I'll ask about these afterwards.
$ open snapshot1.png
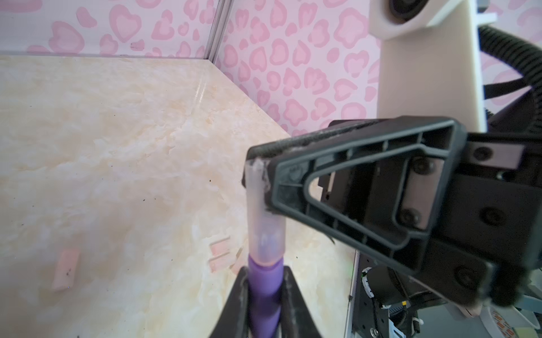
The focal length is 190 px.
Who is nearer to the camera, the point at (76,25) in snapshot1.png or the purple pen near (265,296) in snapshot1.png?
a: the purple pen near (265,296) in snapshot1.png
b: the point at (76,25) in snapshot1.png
a
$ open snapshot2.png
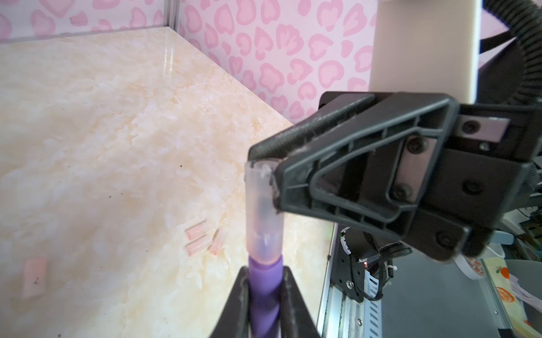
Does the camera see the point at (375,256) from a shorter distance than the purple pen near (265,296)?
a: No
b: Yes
a
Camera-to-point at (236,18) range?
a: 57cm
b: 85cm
a
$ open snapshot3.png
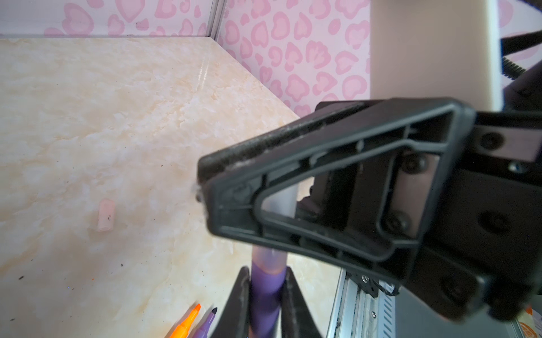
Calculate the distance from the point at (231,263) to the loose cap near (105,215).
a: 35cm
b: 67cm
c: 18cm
c
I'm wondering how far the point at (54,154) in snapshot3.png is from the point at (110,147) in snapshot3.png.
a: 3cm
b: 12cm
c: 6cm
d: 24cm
c
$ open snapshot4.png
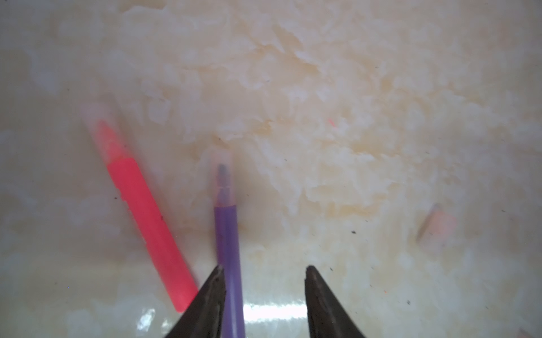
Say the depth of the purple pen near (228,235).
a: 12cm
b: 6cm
a
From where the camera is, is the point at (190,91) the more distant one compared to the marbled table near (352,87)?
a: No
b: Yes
a
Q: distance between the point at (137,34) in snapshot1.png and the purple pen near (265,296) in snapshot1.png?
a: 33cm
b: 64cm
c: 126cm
b
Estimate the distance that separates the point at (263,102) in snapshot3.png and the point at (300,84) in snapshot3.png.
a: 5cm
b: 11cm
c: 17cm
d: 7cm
c
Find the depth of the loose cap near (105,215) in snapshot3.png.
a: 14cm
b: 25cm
b
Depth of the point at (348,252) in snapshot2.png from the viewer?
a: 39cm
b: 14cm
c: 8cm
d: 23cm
a
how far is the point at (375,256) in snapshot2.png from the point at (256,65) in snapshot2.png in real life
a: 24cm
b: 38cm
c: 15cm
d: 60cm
d
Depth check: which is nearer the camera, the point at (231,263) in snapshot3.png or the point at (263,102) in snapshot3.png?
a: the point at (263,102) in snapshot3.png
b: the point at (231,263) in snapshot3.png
b
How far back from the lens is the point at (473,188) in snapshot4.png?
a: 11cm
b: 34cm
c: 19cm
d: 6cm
c
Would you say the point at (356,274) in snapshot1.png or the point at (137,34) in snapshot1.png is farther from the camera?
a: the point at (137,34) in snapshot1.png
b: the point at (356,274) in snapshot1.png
a
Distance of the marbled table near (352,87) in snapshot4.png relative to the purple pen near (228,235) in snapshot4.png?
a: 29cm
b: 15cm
b
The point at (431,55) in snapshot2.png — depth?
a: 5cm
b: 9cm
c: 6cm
b
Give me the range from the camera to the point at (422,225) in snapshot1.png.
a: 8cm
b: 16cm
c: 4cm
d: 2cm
a
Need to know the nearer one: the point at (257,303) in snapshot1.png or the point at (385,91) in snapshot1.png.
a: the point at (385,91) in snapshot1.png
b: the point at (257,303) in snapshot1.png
b
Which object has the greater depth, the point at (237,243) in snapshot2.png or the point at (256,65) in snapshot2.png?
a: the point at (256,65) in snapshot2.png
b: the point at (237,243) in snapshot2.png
a
